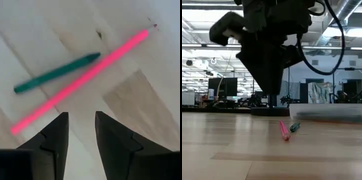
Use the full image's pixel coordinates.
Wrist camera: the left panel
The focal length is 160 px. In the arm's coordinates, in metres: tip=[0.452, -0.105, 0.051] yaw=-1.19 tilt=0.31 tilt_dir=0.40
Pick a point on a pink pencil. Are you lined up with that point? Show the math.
Pink pencil: at (81, 79)
Spot straight below the gripper: (78, 108)
Error right in the image ≈ 0.002 m
Error up in the image ≈ 0.029 m
Image right, in the arm's axes = (cos(yaw), sin(yaw)) = (cos(-1.19), sin(-1.19)) = (0.372, -0.928)
Image up, in the arm's axes = (-sin(yaw), cos(yaw)) = (0.928, 0.372)
Move = error right · image right + error up · image up = 0.002 · (0.372, -0.928) + 0.029 · (0.928, 0.372) = (0.028, 0.009) m
Goal = tip + move = (0.452, -0.105) + (0.028, 0.009) = (0.480, -0.096) m
Distance to move = √(0.028² + 0.009²) = 0.029 m
Lined up (within 0.02 m)? 0.029 ≥ 0.02, so no
